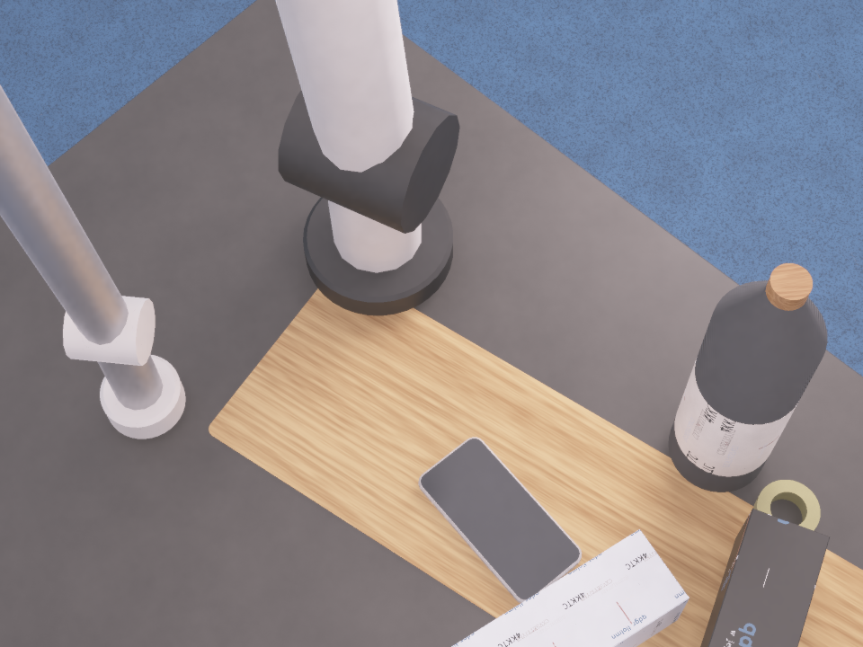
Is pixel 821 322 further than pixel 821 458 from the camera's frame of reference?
No

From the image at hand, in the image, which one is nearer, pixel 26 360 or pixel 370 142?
pixel 370 142

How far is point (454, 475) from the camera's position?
4.058 ft

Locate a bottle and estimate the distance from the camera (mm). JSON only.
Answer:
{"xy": [747, 379], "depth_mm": 1032}

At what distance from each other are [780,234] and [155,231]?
1254 mm

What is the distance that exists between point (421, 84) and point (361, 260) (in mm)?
255

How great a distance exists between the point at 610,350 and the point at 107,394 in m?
0.467

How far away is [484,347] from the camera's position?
1305 millimetres

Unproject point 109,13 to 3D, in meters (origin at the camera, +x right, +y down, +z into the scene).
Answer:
(-0.588, -0.565, 2.521)

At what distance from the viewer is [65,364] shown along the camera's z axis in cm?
130.3

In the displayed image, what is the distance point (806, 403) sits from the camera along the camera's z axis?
127.4cm

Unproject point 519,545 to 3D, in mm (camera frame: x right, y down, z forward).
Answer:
(77, 194, 1207)

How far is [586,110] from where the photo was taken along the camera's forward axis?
7.901ft

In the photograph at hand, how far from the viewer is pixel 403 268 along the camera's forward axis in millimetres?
1304

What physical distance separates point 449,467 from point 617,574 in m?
0.191

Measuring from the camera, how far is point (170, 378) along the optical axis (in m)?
1.256

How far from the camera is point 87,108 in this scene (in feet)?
7.957

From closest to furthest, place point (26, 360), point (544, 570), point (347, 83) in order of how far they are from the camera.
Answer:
point (347, 83), point (544, 570), point (26, 360)
